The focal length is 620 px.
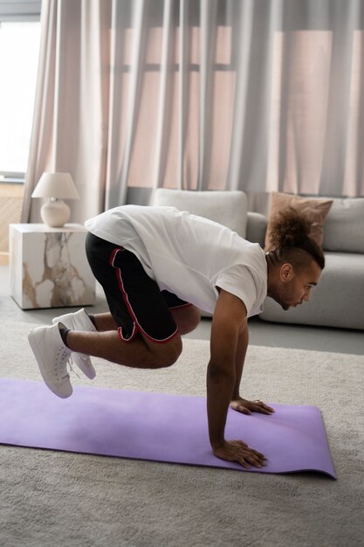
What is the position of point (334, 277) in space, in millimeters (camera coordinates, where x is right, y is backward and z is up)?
(828, -3371, -21)

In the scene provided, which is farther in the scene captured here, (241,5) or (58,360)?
(241,5)

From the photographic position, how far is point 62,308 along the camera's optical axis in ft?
11.8

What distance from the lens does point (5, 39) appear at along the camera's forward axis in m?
5.08

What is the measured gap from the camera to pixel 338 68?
4.12 metres

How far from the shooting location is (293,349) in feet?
9.50

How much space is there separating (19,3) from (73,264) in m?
2.52

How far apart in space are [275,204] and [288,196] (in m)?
0.10

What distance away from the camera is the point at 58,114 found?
455cm

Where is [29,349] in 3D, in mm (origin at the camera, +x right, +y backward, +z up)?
(-664, -2705, -328)

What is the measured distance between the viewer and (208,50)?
4246 millimetres

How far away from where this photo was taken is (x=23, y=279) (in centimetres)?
351

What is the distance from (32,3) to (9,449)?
411cm

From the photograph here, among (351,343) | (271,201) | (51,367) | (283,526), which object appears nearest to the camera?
(283,526)

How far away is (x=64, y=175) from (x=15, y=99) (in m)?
1.74

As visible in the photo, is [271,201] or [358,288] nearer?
[358,288]

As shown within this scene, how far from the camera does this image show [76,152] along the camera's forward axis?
4.65 metres

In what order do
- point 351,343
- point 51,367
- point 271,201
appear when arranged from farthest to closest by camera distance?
1. point 271,201
2. point 351,343
3. point 51,367

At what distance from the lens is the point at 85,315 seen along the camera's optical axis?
216 centimetres

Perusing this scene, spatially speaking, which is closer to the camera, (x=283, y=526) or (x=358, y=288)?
(x=283, y=526)

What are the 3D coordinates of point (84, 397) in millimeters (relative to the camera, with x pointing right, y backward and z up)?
(-333, -2121, -421)

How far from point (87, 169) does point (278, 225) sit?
311 centimetres

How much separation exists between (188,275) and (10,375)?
37.1 inches
